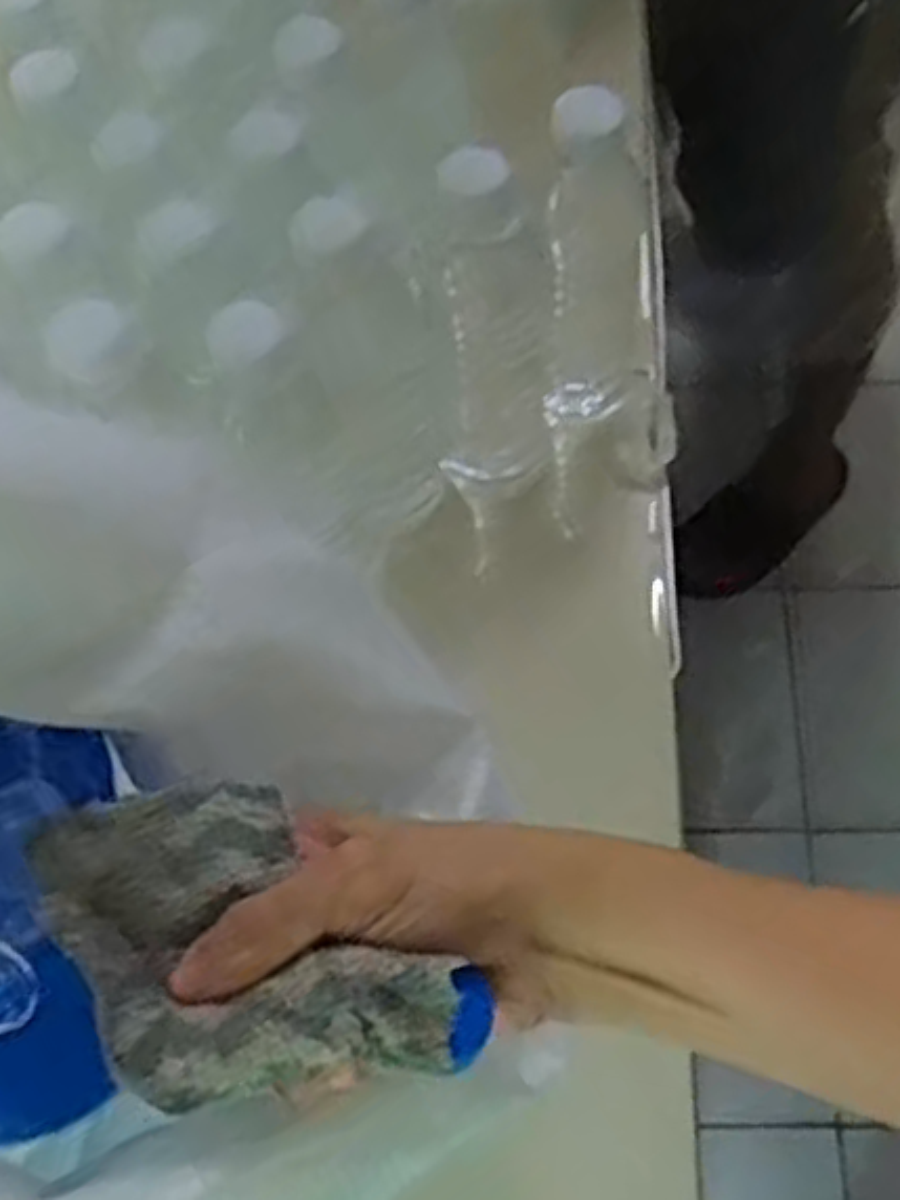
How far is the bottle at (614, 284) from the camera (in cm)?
65.8
